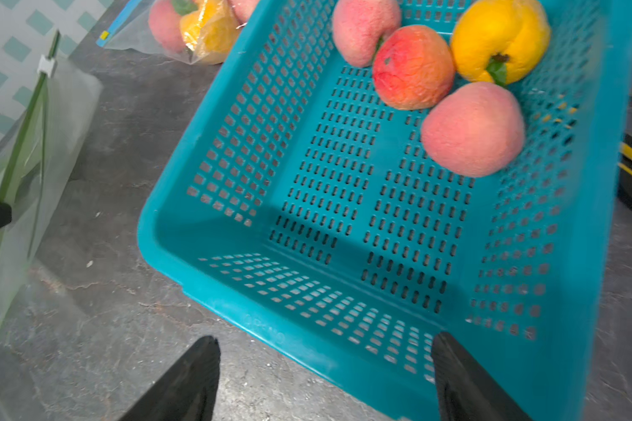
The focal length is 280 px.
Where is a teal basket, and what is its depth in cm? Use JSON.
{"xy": [347, 249], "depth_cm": 26.4}
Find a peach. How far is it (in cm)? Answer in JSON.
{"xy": [367, 8], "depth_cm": 27.5}
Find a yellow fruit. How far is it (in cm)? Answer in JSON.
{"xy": [502, 31], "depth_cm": 23.0}
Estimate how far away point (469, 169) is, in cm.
22.3
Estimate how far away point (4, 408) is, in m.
0.30
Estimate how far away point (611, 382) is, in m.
0.19
